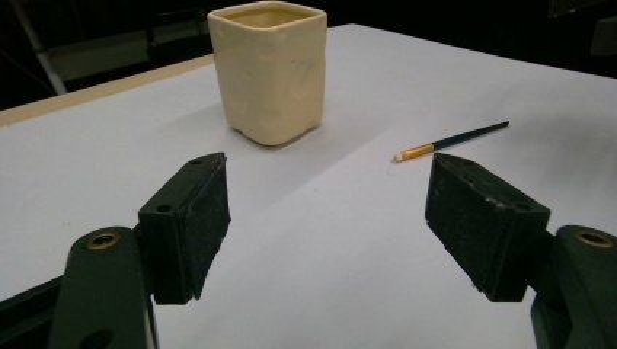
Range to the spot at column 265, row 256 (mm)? About 208 mm.
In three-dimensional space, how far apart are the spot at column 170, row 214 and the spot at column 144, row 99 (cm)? About 37.6 cm.
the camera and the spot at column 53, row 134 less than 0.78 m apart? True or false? True.
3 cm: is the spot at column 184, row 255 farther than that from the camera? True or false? True.
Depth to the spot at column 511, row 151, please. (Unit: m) About 0.301 m.
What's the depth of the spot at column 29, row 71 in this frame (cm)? About 146.4 cm.
